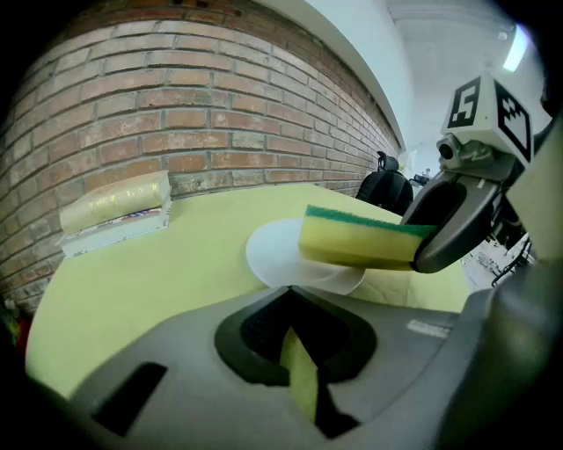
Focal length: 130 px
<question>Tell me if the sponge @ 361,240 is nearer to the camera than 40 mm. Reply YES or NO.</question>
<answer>NO</answer>
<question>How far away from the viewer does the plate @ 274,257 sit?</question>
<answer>157 mm</answer>
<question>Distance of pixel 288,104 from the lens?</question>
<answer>383 mm</answer>
